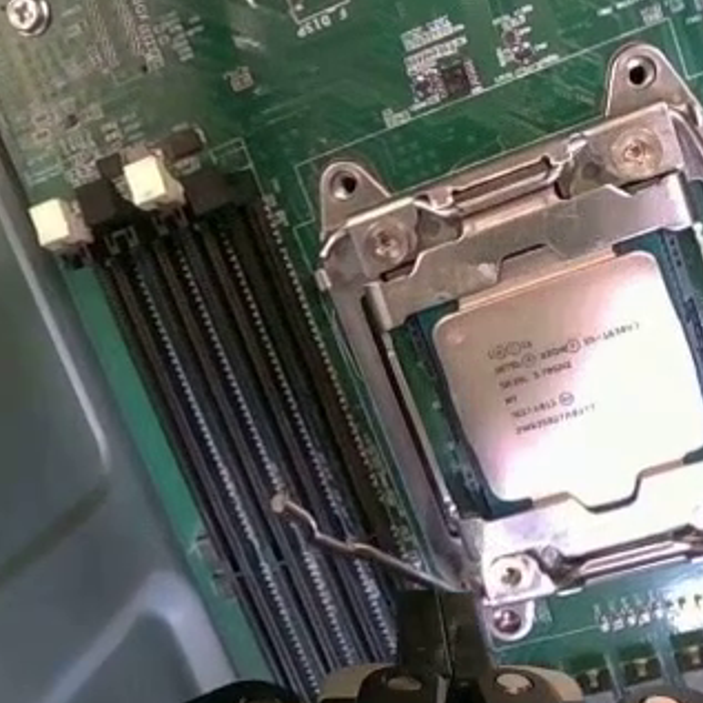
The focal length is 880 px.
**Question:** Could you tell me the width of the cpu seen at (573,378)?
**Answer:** 0.04 metres.

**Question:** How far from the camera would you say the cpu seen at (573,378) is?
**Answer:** 0.16 metres.

